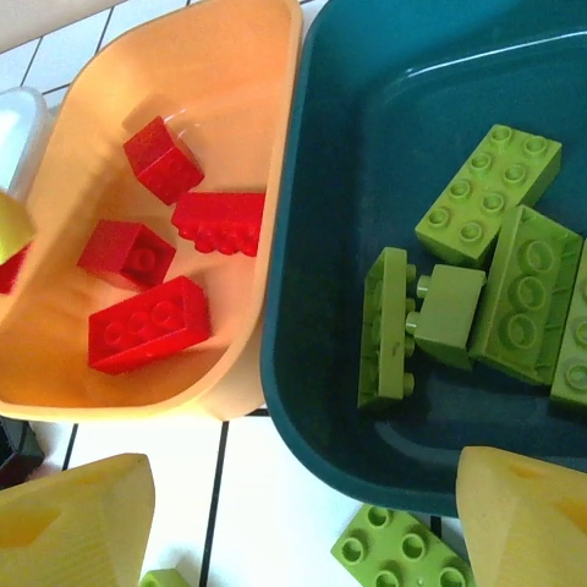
Q: What is the depth gap between the gripper fingertips and the green lego seen at column 402, row 557, along the approach direction only? Tell me briefly.
A: Around 4.5 centimeters forward.
Q: In the wrist cam, what up/down offset separates the end effector's pointing axis from the green lego seen at column 402, row 557? Answer in a sentence.
A: Jog 8.7 centimeters down.
Q: What is the remaining forward travel for the fingers to reach the teal tray seen at column 329, row 184? Answer in a sentence.
A: I'd say 17.1 centimeters.
